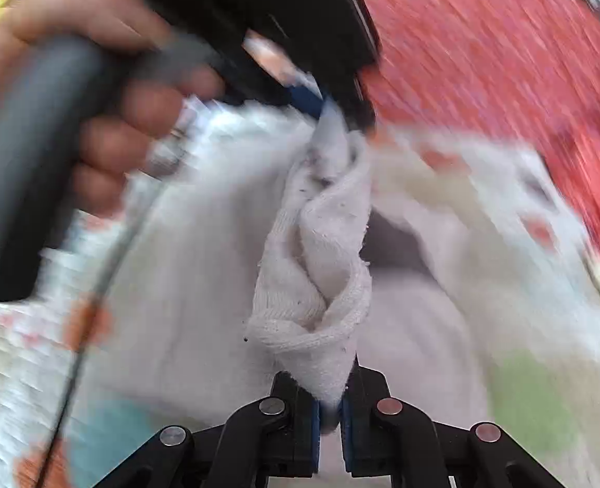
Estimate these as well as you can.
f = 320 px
Depth to the quilt seen at (510, 265), please.
Around 11.4 inches.
Which one is more distant from the lens: the surface at (470, 37) or the surface at (152, 279)?
The surface at (470, 37), it's more distant.
How far does the surface at (467, 204) lie from the point of view of this shot?
Around 14.3 inches.
Work out how far the surface at (147, 372) is from the camera's viewpoint.
Its depth is about 7.5 inches.
What depth does the camera see the surface at (466, 477) at?
Around 2.1 inches.
Which of these is closer to the viewer: the surface at (460, 98) or the surface at (100, 349)?
Going with the surface at (100, 349).
